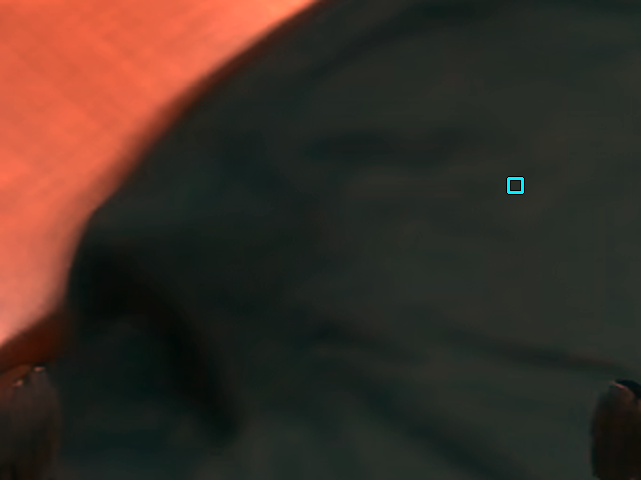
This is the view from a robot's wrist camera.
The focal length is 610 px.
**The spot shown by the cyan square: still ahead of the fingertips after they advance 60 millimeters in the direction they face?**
Yes

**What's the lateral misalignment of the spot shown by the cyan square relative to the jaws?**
Right by 68 millimeters

